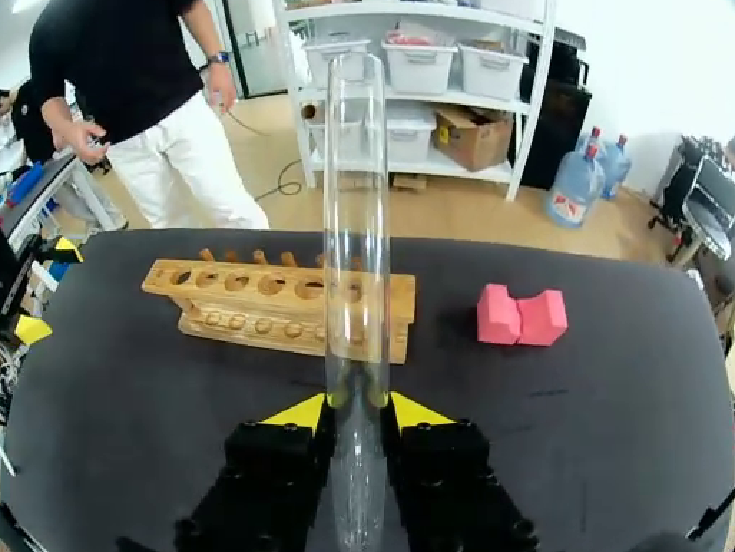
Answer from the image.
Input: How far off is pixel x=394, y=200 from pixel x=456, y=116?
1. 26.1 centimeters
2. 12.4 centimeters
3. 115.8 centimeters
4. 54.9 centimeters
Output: 4. 54.9 centimeters
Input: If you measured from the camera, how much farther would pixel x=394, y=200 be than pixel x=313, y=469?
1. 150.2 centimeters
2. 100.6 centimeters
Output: 1. 150.2 centimeters
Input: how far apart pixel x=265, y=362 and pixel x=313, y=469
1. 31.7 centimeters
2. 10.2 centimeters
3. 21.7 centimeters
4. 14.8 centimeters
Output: 3. 21.7 centimeters
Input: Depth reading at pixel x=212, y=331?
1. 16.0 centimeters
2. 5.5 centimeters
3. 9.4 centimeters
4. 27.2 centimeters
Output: 4. 27.2 centimeters
